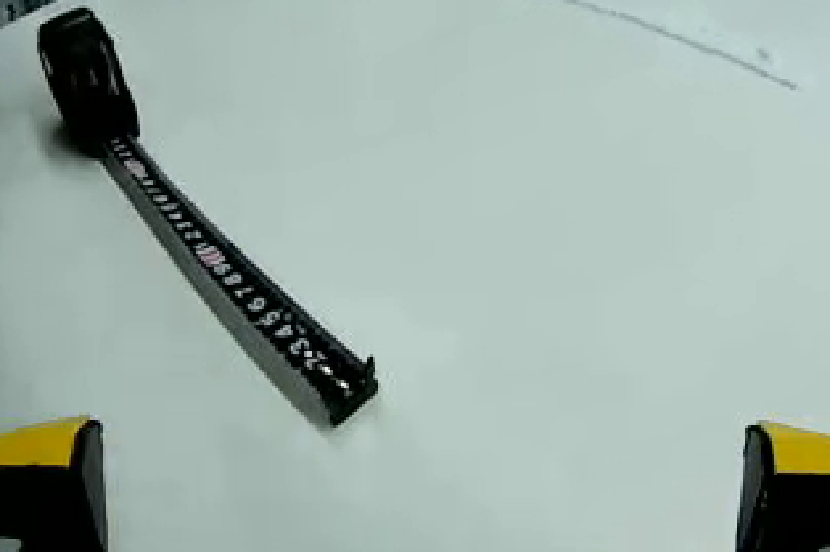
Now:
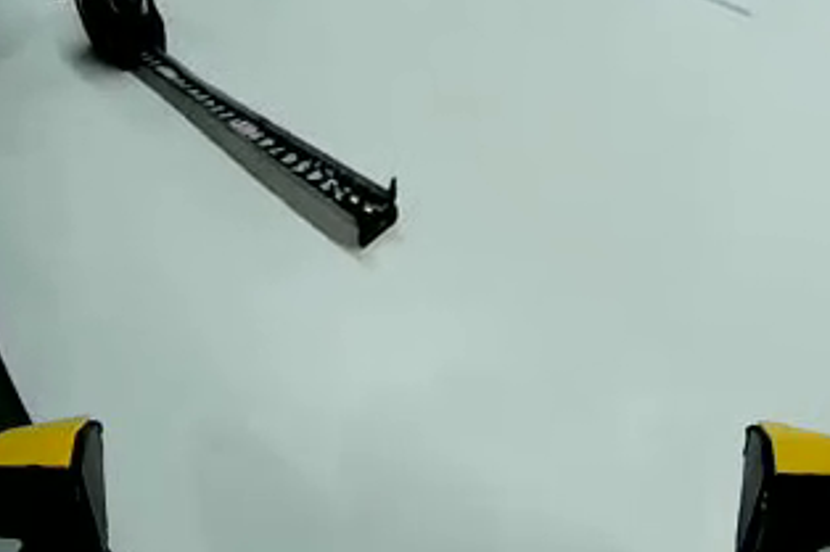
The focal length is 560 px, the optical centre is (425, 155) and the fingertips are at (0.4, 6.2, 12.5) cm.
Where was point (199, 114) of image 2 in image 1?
[162, 227]
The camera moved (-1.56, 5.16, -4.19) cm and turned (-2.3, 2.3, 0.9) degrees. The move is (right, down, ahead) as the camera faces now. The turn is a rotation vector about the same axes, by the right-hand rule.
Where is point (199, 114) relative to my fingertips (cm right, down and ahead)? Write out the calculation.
Same point in image 1: (162, 227)
Lens distortion: too large to triangulate
Depth by eye ≈ 30.2 cm
Right of the camera ≈ -12.9 cm
Down from the camera ≈ -2.3 cm
From the fingertips = (right, down, depth) − fingertips = (-12.9, -2.3, 30.2) − (0.4, 6.2, 12.5) = (-13.3, -8.5, 17.7) cm
Between the fingers? no
